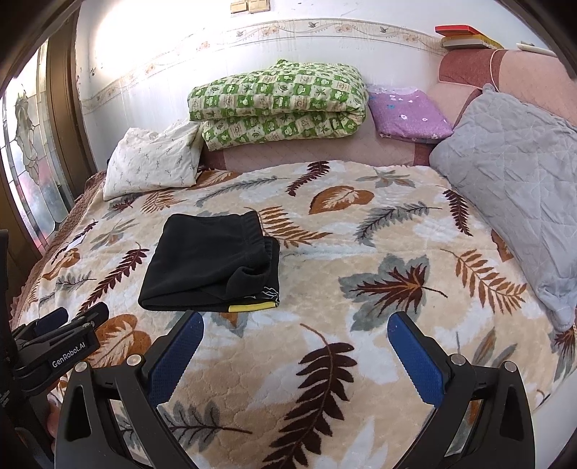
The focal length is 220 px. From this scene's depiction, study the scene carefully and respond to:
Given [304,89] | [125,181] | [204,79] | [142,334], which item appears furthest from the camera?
[204,79]

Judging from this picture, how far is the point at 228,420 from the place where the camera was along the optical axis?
0.160 m

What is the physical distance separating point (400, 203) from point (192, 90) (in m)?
0.625

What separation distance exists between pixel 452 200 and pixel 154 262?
2.117 feet

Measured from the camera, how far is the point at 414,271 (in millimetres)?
295

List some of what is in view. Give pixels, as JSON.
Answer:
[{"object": "grey quilted cushion", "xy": [512, 180]}]

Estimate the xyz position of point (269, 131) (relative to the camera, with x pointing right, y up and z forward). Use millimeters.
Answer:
(-69, 323, 552)

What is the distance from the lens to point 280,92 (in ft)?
1.484

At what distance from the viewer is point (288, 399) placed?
0.583ft

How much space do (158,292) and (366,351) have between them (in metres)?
0.261

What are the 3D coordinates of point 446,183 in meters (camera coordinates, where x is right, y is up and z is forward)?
(0.436, 0.184, 0.508)

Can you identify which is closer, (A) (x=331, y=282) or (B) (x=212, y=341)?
(B) (x=212, y=341)

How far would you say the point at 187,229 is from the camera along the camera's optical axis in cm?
30.3

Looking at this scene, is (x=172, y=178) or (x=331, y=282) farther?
(x=172, y=178)

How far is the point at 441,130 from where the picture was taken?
0.501 meters

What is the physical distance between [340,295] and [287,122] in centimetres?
48.8

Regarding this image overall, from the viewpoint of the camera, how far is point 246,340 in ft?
0.766

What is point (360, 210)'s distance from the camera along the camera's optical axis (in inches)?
17.01
